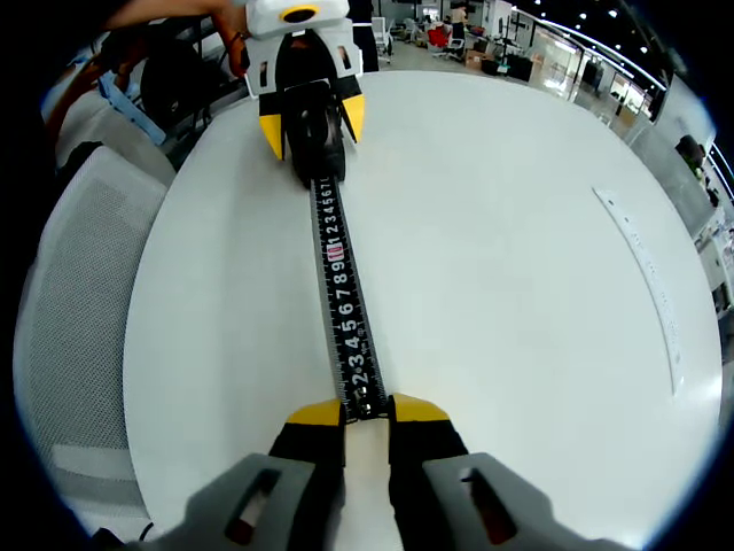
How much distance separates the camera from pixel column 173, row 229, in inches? 8.0 in
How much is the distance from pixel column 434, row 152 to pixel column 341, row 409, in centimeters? 24.5 cm
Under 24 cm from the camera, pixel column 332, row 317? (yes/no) yes
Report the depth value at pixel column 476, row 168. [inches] 8.3 in
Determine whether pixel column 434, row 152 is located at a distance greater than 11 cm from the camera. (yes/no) yes
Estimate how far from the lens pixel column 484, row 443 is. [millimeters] 109 mm
